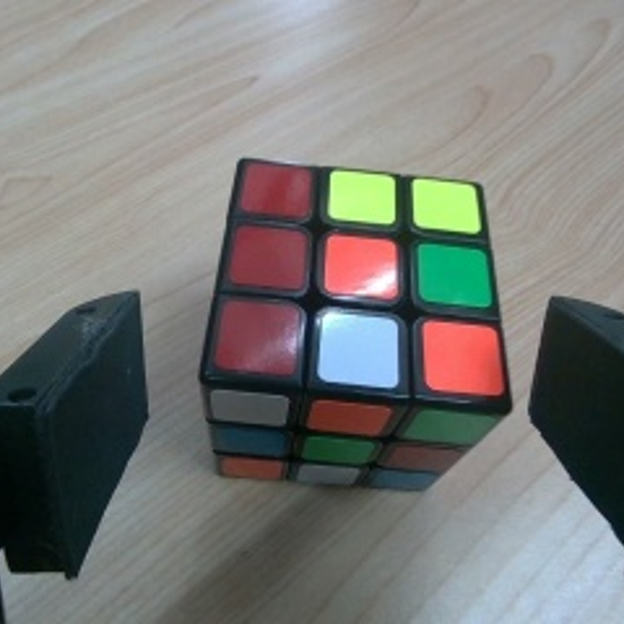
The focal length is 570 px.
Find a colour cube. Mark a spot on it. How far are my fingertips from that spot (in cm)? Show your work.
Where the fingertips would meet: at (340, 344), depth ≈ 11.2 cm
Colour cube: at (354, 383), depth ≈ 9.8 cm
Forward = object depth − fingertip depth = 9.8 − 11.2 = -1.4 cm
Right of the fingertips ≈ 0.1 cm
Down from the fingertips ≈ 0.6 cm
Straight-line distance = √(forward² + right² + down²) = √((-1.4)² + 0.1² + 0.6²) = 1.5 cm
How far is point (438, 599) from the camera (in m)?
0.133
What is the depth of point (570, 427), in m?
0.090
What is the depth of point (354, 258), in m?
0.112
